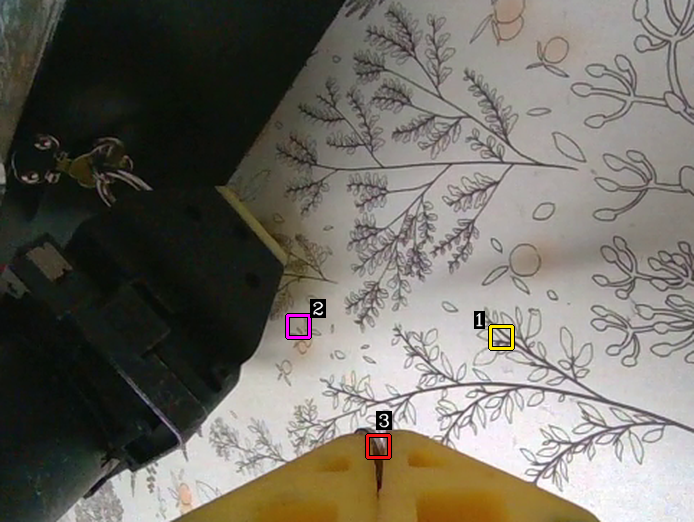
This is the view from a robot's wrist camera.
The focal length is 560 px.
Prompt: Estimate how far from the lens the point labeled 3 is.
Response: 85 mm

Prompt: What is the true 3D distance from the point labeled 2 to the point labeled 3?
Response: 132 mm

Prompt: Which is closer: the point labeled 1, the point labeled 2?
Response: The point labeled 1

